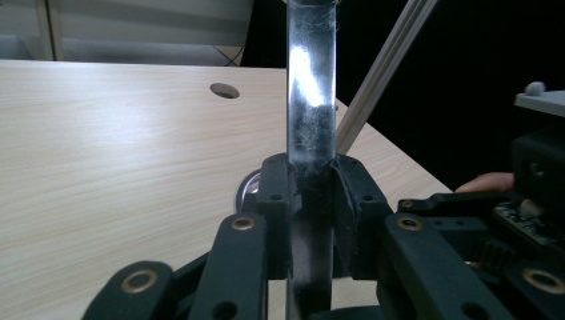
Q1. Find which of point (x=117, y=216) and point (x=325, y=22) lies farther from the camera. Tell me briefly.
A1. Point (x=117, y=216), I'd say.

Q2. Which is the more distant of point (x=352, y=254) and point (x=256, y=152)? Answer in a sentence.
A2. Point (x=256, y=152), it's more distant.

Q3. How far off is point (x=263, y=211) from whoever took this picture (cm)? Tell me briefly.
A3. Roughly 7 centimeters.

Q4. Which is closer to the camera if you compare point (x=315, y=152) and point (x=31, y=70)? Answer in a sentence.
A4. That's point (x=315, y=152).

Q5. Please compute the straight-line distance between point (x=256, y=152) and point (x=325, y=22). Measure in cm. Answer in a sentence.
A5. I'd say 29 centimeters.

